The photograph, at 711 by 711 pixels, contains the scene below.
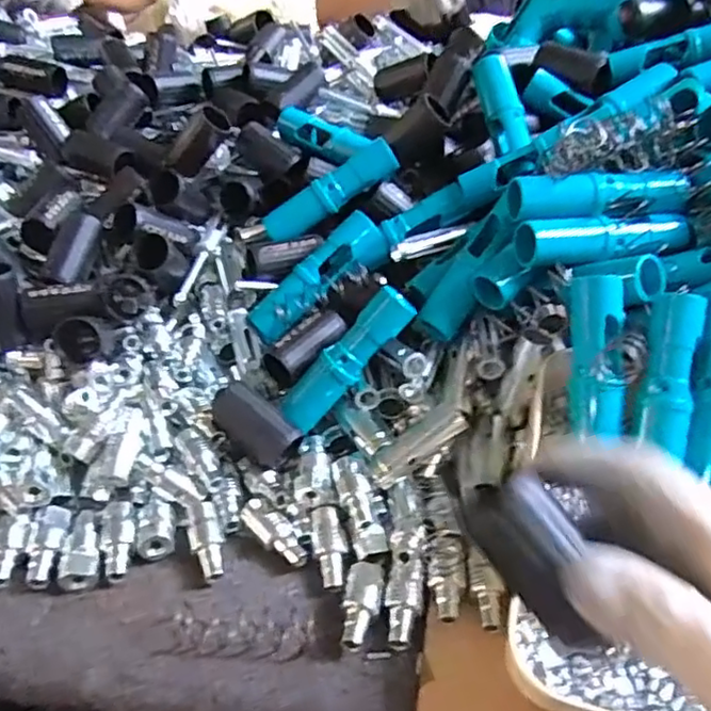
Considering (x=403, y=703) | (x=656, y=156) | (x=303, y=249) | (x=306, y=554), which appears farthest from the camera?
(x=303, y=249)

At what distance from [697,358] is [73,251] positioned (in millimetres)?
458

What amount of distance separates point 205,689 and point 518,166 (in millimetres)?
429

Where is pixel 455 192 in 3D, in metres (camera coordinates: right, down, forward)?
(0.078, -0.128, 0.533)

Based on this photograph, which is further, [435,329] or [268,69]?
[268,69]

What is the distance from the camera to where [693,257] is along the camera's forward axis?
1.484ft

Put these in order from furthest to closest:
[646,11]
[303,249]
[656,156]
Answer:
[646,11] → [303,249] → [656,156]

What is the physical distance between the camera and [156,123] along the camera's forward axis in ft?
2.320

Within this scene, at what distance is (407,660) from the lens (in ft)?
1.229

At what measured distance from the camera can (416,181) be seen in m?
0.606

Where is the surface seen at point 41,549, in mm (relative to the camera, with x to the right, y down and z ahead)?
(-197, 121, 414)

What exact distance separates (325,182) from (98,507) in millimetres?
304

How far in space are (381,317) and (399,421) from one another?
83 millimetres

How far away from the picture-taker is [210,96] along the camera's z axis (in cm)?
70.0

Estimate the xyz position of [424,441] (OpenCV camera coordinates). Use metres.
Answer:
(0.045, 0.057, 0.444)

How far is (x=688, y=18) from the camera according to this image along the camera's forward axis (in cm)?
65.6

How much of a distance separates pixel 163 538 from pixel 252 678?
10.4 centimetres

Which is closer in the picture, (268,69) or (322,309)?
(322,309)

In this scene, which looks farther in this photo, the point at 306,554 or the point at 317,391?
the point at 317,391

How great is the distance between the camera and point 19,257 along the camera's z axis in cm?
56.3

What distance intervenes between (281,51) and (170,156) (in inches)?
9.88

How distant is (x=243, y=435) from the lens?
0.459 meters

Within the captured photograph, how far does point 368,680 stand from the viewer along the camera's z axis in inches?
14.45
